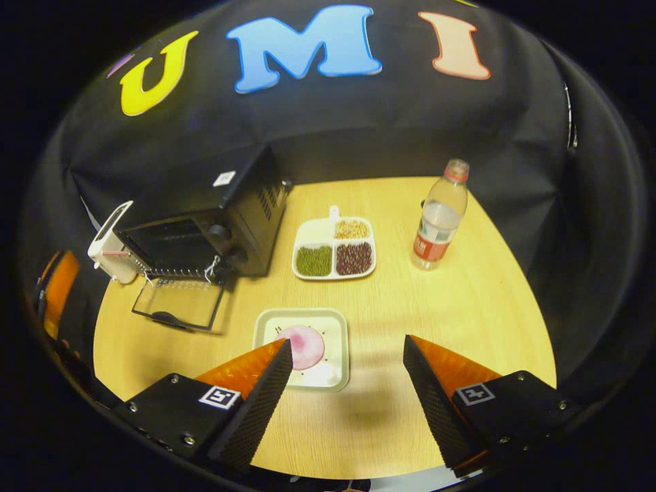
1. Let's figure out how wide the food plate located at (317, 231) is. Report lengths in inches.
6.3 in
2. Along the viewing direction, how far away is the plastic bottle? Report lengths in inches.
10.5 in
